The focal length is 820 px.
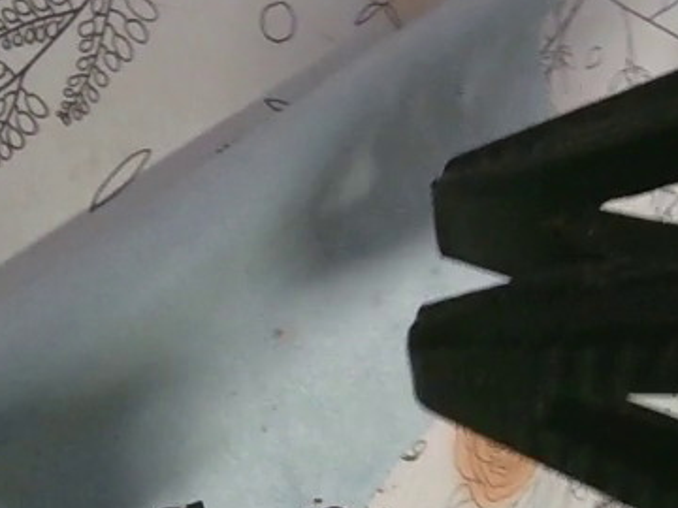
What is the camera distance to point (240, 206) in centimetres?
10.9

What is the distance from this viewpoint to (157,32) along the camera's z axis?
0.324 feet

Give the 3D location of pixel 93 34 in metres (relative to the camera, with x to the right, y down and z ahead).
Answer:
(-0.029, -0.026, 0.092)

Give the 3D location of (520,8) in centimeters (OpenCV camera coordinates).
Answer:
(3.1, -4.3, 14.8)

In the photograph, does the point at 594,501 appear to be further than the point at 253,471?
Yes

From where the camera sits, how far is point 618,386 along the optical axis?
0.088m

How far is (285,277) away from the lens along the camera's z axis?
0.116 meters

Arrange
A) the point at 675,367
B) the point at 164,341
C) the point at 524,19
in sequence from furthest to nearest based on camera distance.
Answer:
the point at 524,19, the point at 164,341, the point at 675,367

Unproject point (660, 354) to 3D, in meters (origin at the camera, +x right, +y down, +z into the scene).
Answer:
(0.030, 0.010, 0.083)

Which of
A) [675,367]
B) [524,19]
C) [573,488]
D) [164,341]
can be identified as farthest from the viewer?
[573,488]

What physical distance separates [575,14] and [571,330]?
104 mm

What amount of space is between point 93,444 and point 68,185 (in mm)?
33

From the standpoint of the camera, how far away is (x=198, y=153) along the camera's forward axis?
0.106m

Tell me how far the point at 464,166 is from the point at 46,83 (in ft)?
0.186

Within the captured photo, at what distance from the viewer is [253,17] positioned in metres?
0.110

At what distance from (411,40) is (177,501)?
76 mm

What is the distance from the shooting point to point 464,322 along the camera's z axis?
0.095 metres

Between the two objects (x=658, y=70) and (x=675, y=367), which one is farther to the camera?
(x=658, y=70)

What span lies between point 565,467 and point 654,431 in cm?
1.1

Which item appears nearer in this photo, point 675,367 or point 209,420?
point 675,367

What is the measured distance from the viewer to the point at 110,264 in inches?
3.82

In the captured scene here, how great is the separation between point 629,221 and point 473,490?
7.1cm

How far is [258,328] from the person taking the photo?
0.115m
